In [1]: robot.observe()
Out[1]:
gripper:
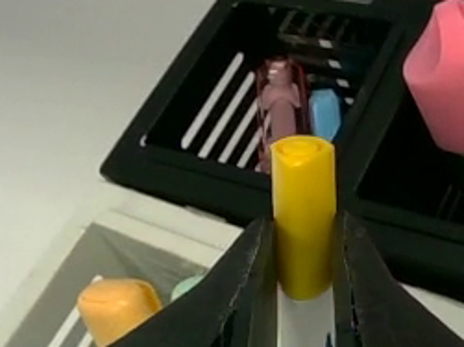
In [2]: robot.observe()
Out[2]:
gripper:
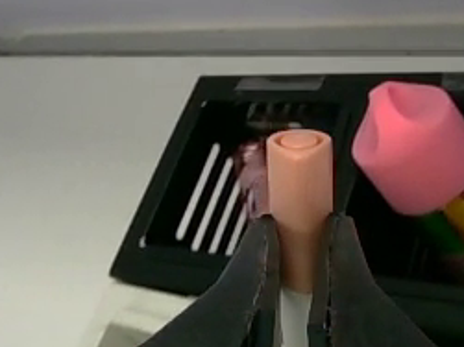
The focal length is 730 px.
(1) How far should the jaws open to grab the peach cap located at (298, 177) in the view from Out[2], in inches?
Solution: 0.5 in.
